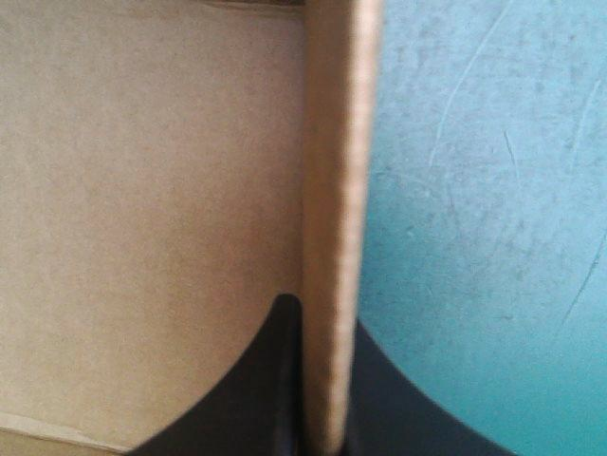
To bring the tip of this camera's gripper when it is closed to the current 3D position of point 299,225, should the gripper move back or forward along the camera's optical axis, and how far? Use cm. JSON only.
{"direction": "forward", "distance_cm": 5.3}

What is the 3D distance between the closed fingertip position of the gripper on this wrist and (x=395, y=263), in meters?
0.070

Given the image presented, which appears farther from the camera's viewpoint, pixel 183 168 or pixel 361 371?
pixel 183 168

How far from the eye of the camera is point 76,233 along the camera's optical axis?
181mm

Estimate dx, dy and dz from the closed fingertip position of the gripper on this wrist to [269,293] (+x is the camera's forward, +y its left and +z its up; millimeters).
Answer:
(57, 14, -1)

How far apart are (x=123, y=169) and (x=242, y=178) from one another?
4.4cm

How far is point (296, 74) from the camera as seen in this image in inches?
6.58

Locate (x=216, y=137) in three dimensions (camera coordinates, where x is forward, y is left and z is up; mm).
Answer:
(171, 31, 25)

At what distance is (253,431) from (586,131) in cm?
16.3

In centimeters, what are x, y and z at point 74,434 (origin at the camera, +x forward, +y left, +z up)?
(19.5, 9.4, -9.4)

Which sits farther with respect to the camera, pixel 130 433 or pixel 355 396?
pixel 130 433

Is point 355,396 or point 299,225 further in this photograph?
point 299,225

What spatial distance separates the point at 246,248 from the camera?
6.98 inches

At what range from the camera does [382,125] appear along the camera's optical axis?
0.576ft

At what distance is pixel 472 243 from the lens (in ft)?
0.586

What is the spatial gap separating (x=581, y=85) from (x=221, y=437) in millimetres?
170

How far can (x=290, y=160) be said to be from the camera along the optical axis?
0.171 m

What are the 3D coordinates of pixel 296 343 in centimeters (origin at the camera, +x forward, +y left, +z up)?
(9.5, 0.1, -2.8)

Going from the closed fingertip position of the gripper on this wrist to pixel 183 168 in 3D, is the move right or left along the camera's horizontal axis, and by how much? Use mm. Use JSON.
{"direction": "left", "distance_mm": 45}

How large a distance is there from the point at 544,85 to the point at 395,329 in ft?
0.348

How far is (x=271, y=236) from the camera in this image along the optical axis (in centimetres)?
17.6

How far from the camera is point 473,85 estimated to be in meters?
0.172

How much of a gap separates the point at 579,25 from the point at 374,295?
4.82 inches

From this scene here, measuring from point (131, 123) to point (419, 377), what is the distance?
14.7 centimetres

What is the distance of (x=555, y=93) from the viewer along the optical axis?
0.170m
